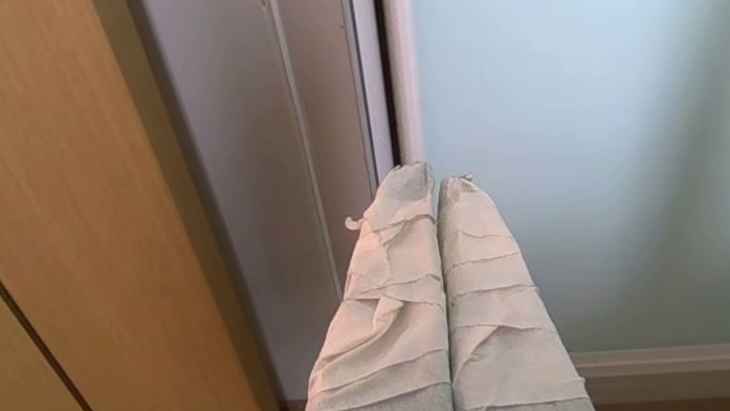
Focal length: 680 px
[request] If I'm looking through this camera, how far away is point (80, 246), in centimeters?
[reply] 51.8
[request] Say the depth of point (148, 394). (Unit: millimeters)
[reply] 646
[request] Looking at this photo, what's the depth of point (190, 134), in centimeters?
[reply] 56.7
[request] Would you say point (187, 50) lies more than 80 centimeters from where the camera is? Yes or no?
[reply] no
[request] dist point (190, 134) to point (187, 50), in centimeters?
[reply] 7.4
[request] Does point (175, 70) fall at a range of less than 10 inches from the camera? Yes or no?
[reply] no
